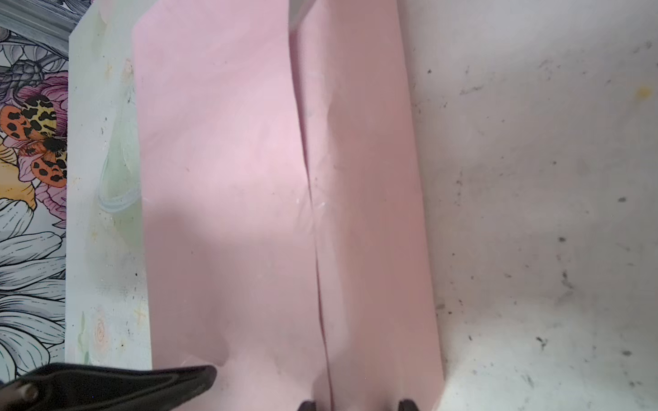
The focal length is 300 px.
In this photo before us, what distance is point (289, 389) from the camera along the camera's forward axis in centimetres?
9.7

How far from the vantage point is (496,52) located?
14.1 centimetres

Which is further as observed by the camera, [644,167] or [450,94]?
[450,94]

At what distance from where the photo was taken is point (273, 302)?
105 mm

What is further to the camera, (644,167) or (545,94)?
(545,94)

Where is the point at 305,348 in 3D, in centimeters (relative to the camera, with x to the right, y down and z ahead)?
(-0.7, 4.3, 9.3)

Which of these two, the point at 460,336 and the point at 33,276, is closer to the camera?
the point at 460,336

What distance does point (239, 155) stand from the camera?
122mm

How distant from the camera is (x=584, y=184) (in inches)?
4.42

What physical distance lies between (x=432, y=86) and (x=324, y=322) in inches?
4.95

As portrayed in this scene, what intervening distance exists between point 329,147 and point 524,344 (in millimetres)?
112

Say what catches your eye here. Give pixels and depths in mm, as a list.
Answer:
- long raised ridge (354, 192): 100 mm

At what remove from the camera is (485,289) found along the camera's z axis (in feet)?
0.43

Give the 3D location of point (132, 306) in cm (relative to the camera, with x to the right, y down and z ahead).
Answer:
(-23.4, 11.6, 37.8)

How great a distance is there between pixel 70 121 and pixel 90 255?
9.66 inches

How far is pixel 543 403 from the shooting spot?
0.360 feet

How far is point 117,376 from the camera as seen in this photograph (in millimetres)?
129

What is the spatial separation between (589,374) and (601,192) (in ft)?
0.22
